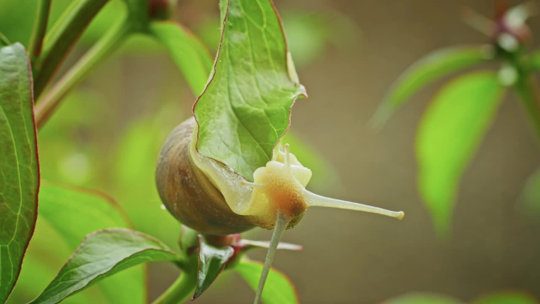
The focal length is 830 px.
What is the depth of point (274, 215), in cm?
16.5
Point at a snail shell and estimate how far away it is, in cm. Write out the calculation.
Location: (193, 188)
Edge pixels: (165, 142), (222, 234)
Size in the image = sqrt((222 - 165)^2 + (234 - 142)^2) = 108 px
True size: about 2.1 cm
Distance = focal length * true size / size in the image = 830 * 2.1 / 108 = 16.1 cm
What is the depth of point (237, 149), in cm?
15.6
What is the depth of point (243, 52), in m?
0.159
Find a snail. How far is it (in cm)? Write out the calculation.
Location: (237, 195)
Edge pixels: (155, 171), (399, 219)
Size in the image = sqrt((399 - 155)^2 + (219 - 171)^2) = 249 px
True size: about 4.9 cm
Distance = focal length * true size / size in the image = 830 * 4.9 / 249 = 16.3 cm
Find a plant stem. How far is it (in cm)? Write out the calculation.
Location: (81, 69)
Edge pixels: (36, 124), (129, 21)
Size in the image = sqrt((129 - 36)^2 + (124 - 21)^2) = 139 px
True size: about 3.5 cm
Distance = focal length * true size / size in the image = 830 * 3.5 / 139 = 20.9 cm
